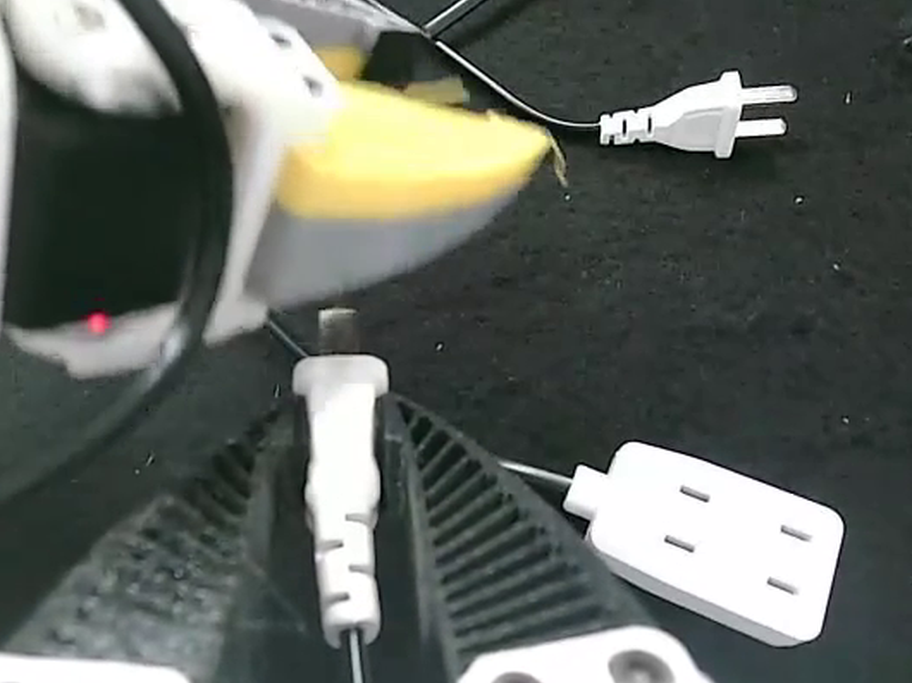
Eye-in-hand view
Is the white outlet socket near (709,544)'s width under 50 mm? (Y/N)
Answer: Y
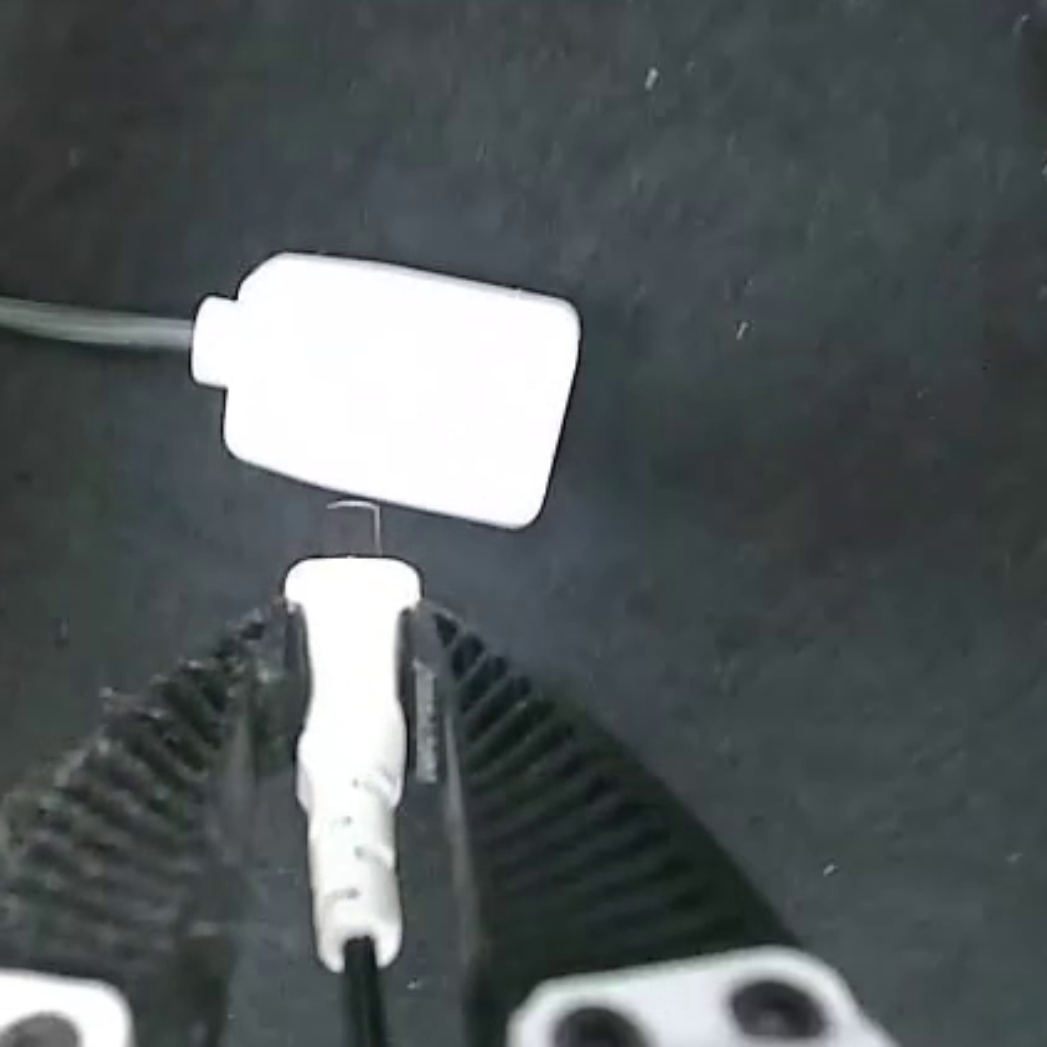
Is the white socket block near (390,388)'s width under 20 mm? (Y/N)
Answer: N
